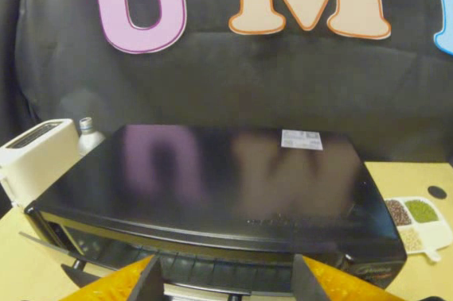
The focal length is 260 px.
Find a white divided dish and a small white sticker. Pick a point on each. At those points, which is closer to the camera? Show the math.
White divided dish: at (421, 225), depth ≈ 37.1 cm
Small white sticker: at (301, 139), depth ≈ 29.9 cm
Compare the depths: 29.9 < 37.1
Answer: small white sticker
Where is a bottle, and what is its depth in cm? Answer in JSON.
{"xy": [88, 136], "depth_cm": 42.8}
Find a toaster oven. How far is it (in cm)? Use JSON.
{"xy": [226, 198], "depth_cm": 20.7}
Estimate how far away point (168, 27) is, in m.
0.54
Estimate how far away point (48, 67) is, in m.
0.63
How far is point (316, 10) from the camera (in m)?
0.45
